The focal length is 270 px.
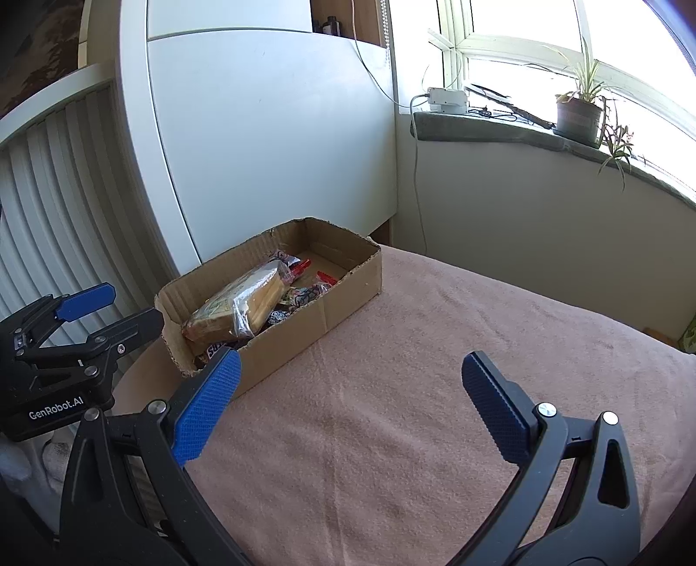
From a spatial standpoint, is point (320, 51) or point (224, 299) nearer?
point (224, 299)

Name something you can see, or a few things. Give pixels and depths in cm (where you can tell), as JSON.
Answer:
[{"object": "potted plant", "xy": [579, 113]}, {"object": "windowsill", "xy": [479, 126], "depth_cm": 54.2}, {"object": "white adapter", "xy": [448, 100], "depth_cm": 60.0}, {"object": "bare pink cloth", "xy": [435, 392], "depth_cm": 22.4}]

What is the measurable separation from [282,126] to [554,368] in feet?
1.687

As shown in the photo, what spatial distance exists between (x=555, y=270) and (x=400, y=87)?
66.6cm

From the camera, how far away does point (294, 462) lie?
0.177 meters

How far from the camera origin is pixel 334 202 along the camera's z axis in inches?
22.53

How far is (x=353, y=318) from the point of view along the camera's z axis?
31.3 cm

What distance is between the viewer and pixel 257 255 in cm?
37.6

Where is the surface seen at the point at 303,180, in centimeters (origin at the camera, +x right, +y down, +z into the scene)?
(-8.5, -17.8, 47.6)

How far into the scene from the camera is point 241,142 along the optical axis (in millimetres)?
340

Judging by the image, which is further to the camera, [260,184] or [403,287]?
[260,184]

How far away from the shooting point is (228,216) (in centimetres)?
36.6

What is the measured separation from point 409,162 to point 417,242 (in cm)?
24.9

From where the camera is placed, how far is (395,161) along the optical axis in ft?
2.401

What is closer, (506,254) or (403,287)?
(403,287)

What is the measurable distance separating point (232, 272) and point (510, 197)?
64.8 centimetres

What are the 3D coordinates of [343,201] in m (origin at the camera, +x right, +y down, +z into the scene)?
(-0.013, -0.167, 0.595)

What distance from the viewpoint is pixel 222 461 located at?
0.571 ft
